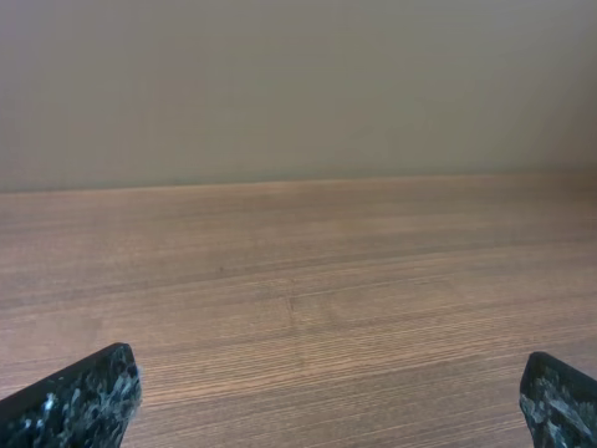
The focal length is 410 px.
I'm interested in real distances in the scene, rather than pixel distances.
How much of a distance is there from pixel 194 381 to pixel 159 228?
0.241 m

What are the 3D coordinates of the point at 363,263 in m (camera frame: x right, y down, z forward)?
(0.073, 0.043, 0.443)

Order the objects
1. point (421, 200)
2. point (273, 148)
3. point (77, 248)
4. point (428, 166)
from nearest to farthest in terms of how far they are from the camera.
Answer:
point (77, 248) → point (421, 200) → point (273, 148) → point (428, 166)

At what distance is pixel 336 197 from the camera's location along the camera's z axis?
590 millimetres

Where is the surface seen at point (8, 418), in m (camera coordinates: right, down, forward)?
(-0.043, 0.029, 0.064)

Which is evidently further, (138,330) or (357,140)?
(357,140)

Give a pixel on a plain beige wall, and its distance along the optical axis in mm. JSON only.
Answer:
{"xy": [335, 75], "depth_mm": 582}

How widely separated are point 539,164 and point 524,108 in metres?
0.125

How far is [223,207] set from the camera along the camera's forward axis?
55.4 centimetres

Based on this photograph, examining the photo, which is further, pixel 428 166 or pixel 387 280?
pixel 428 166

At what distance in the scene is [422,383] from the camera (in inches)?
11.89

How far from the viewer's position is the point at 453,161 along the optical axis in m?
0.685

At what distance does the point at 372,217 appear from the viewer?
538 mm

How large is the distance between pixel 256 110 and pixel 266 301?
12.39 inches

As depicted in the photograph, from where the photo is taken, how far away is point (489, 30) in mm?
584

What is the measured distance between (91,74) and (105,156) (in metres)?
0.110

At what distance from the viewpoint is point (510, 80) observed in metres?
0.629

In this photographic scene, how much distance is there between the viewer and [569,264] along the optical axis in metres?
0.446
